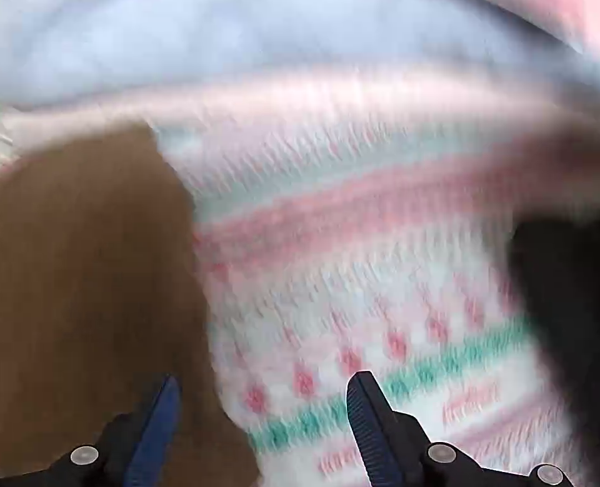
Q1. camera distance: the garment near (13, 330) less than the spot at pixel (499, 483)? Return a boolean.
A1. False

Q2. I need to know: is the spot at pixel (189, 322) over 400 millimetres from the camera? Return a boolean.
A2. False

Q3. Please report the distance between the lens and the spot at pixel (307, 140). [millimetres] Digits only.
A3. 358

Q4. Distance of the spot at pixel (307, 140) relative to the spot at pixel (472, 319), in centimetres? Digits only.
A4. 22.1

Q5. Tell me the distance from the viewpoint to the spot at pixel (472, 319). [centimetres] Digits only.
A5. 22.5

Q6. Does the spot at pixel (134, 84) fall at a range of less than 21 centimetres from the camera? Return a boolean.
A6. False

